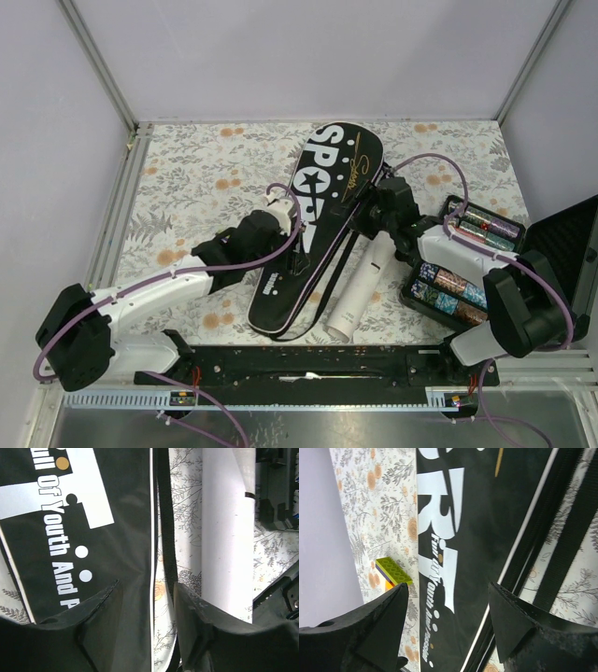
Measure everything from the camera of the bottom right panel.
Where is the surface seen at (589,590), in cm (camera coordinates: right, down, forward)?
(12.3, 2.7, 17.4)

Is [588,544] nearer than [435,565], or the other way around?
[588,544]

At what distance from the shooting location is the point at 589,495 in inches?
6.33

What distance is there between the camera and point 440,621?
0.937 feet

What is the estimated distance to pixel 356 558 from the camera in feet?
2.04

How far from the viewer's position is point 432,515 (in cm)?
26.3

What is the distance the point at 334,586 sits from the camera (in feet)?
2.30

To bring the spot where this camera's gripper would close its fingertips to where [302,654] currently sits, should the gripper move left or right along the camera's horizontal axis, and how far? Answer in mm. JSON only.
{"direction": "left", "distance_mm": 34}

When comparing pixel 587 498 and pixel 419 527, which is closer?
pixel 587 498

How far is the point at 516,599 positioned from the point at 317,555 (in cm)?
73.3

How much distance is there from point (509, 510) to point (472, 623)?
13.6 centimetres

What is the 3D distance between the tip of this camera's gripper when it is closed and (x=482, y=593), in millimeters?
81

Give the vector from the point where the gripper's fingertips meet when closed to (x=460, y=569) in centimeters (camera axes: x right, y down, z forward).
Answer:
(1.4, -0.9, 8.5)

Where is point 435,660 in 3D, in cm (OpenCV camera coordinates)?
(-2.1, 16.1, 32.0)

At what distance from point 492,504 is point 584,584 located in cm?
10.8

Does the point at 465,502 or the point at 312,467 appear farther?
the point at 312,467

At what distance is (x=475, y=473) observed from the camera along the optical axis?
0.647 feet

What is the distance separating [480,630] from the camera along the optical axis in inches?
9.16

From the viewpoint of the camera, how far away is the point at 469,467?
0.664ft

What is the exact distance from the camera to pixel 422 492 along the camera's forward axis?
27.6 cm

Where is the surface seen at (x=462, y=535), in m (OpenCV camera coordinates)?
(0.015, -0.027, 0.224)

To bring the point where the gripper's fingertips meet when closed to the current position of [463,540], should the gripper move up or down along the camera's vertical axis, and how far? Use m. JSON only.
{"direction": "up", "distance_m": 0.041}

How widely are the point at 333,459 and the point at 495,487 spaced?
1.992 ft

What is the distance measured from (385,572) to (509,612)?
1.141 feet

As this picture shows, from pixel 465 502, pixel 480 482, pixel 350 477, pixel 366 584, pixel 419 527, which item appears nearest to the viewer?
pixel 480 482

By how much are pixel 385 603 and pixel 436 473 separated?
190 millimetres

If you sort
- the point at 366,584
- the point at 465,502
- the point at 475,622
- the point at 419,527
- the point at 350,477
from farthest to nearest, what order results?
1. the point at 366,584
2. the point at 350,477
3. the point at 419,527
4. the point at 475,622
5. the point at 465,502
